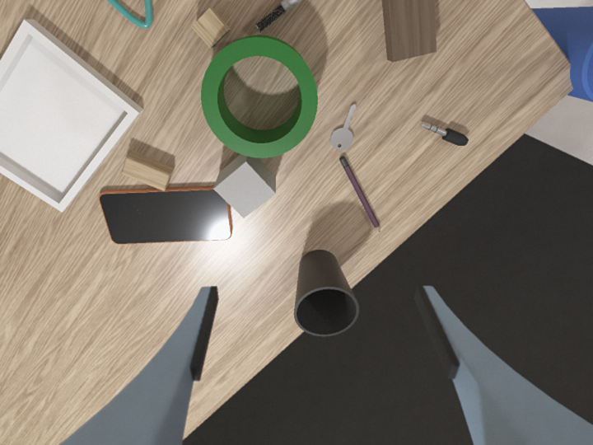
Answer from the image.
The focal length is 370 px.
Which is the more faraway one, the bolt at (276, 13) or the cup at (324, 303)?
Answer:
The cup.
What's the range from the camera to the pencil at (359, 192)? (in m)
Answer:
0.428 metres.
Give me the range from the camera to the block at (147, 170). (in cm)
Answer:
38.8 centimetres.
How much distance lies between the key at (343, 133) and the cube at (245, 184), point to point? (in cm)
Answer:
11.9 centimetres.
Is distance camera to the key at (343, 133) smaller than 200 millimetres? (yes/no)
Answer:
No.
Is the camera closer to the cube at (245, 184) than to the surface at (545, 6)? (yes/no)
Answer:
Yes.
